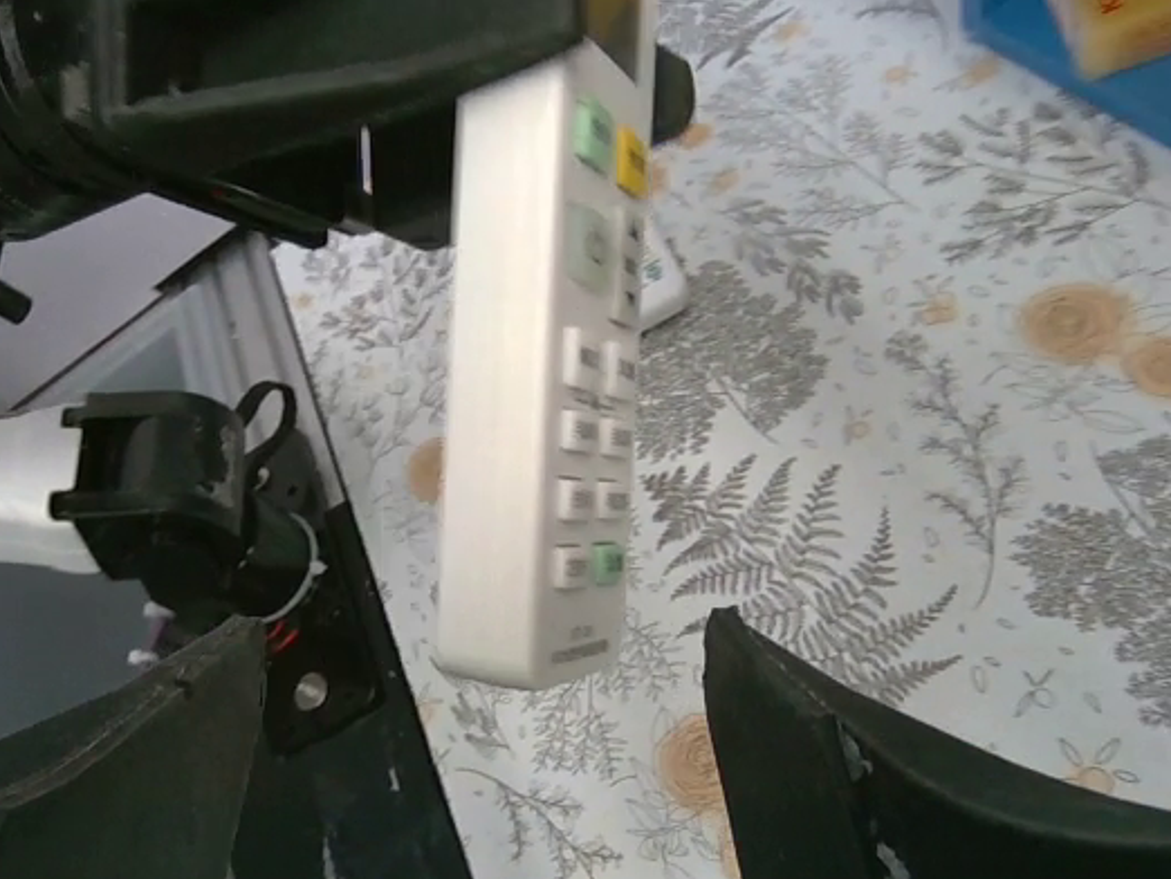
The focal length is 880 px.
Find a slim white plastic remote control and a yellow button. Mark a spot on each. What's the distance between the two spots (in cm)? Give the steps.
Slim white plastic remote control: at (552, 142), depth ≈ 13.2 cm
Yellow button: at (633, 180), depth ≈ 14.6 cm
Difference in the image plane ≈ 1.4 cm
Depth difference = 14.6 - 13.2 = 1.4 cm
Straight-line distance = sqrt(difference in the image plane^2 + depth difference^2) = sqrt(1.4^2 + 1.4^2) = 2.0 cm
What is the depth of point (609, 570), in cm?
14.7
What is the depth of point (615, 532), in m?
0.149
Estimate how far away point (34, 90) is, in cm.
19.7
